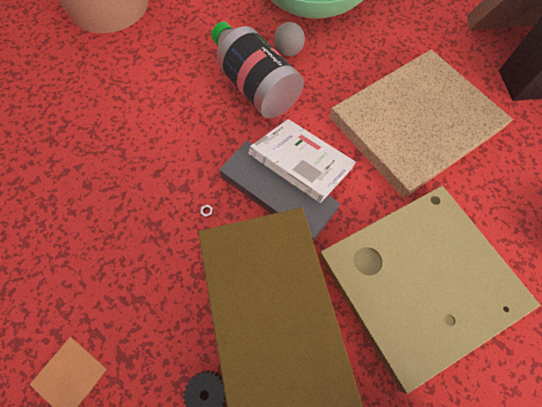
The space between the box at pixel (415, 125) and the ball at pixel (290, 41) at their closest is 10.2 cm.
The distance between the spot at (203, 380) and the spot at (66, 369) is 13.8 cm.
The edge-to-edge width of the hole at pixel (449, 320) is 1.0 cm.
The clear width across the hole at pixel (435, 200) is 1.1 cm.
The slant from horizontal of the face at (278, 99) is 90°.
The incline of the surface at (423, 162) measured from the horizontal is 0°.
